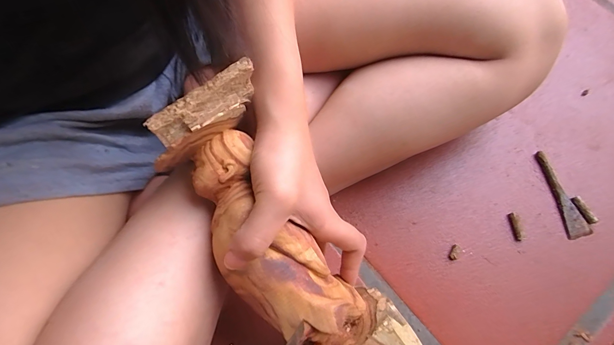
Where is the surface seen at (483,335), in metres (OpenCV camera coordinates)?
(0.174, 0.161, 0.315)

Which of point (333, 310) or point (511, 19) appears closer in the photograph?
point (333, 310)

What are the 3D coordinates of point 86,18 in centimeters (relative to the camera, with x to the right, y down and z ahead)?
(-15.6, -11.0, 22.7)

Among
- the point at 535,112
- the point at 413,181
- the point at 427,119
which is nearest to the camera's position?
the point at 427,119

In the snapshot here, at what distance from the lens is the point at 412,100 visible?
27.2 centimetres

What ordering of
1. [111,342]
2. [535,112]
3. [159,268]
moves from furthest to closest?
[535,112] → [159,268] → [111,342]

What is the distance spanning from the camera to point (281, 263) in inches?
8.24

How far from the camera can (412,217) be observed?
0.352 meters

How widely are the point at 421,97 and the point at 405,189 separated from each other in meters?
0.124

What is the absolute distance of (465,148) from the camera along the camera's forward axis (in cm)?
38.3

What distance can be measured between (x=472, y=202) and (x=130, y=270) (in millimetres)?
334

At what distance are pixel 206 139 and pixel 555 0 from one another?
319 mm

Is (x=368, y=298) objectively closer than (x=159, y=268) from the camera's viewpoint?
No

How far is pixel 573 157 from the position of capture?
1.255 feet

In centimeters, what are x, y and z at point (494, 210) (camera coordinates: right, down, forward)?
(20.8, 4.2, 35.6)

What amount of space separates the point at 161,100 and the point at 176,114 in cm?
11.7

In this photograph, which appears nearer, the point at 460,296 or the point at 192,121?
the point at 192,121

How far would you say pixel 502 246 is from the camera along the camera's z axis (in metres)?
0.344

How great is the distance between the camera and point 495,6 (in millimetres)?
262

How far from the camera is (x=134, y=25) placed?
237 mm

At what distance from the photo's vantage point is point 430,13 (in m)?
0.263

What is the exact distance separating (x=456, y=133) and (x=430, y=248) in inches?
4.95

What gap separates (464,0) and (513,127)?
0.640 feet
